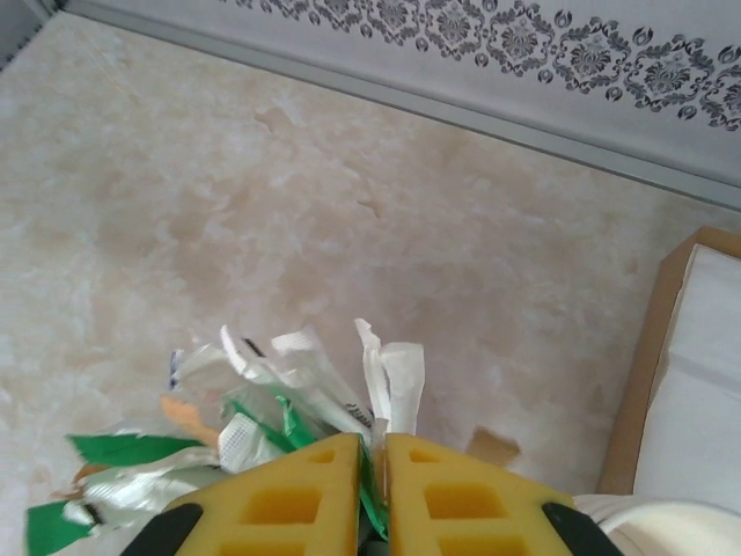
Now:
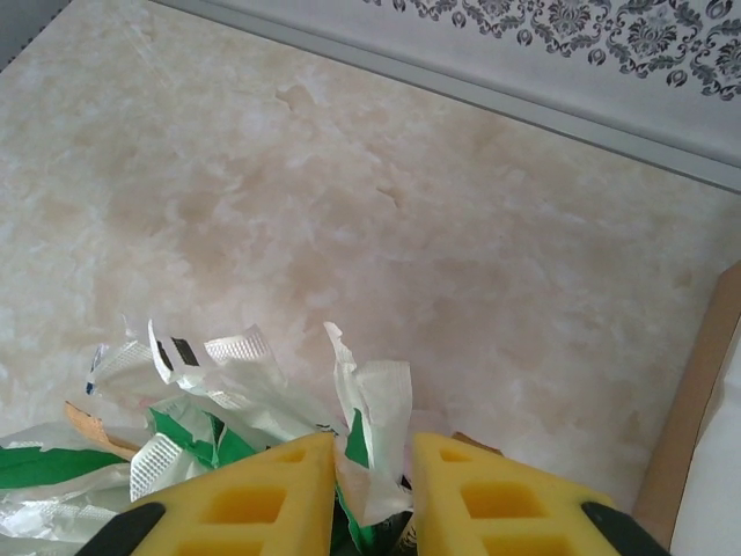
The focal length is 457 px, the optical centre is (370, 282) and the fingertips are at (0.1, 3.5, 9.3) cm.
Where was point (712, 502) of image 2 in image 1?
[663, 453]
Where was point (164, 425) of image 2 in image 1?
[241, 408]
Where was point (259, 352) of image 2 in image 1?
[313, 344]
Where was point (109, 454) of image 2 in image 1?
[183, 440]
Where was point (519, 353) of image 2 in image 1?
[496, 342]
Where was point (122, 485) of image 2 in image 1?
[196, 465]
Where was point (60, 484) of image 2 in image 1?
[156, 462]
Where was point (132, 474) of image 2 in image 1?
[222, 445]
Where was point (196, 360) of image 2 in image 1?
[263, 354]
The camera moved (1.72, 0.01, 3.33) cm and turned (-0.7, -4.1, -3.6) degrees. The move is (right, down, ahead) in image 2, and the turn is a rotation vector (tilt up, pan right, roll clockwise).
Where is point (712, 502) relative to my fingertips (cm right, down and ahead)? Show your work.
Same point in image 1: (663, 453)
Lens distortion: small
Corrected for the turn = (663, 453) rotated by (0.7, 4.1, 3.6) degrees = (698, 475)
Parallax in y = 475 − 502 = -27 px
Pixels from centre = 475 − 282 = 193 px
Depth = (focal length × move down − pixels from centre × move ahead) ÷ parallax = (457 × 0.01 − 193 × 3.33) ÷ (-27) = (4.57 − 642.69) ÷ (-27) = -638.12 ÷ (-27) = 23.6 cm
Right of the camera ≈ 17.9 cm
Down from the camera ≈ 11.5 cm
Offset = (right, down, depth) − fingertips = (17.9, 11.5, 23.6) − (0.1, 3.5, 9.3) = (17.8, 8.0, 14.3) cm
If I closed now, would that point be between the fingertips? no
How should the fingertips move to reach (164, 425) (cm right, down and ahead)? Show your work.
Same point in image 1: (241, 408)
Lens distortion: small
Corrected for the turn = (241, 408) rotated by (0.7, 4.1, 3.6) degrees = (269, 393)
Parallax in x = 269 − 164 = 105 px
Pixels from centre = 269 − 370 = -101 px
Depth = (focal length × move right − pixels from centre × move ahead) ÷ parallax = (457 × 1.72 − (-101) × 3.33) ÷ 105 = (786.04 − (-336.33)) ÷ 105 = 1122.37 ÷ 105 = 10.7 cm
Right of the camera = (x − centre x) × depth ÷ focal length = (164 − 370) × 10.7 ÷ 457 = -4.8 cm
Down from the camera = (y − centre y) × depth ÷ focal length = (425 − 282) × 10.7 ÷ 457 = 3.3 cm
Offset = (right, down, depth) − fingertips = (-4.8, 3.3, 10.7) − (0.1, 3.5, 9.3) = (-4.9, -0.2, 1.4) cm
If I closed now, would that point be between the fingertips? maybe
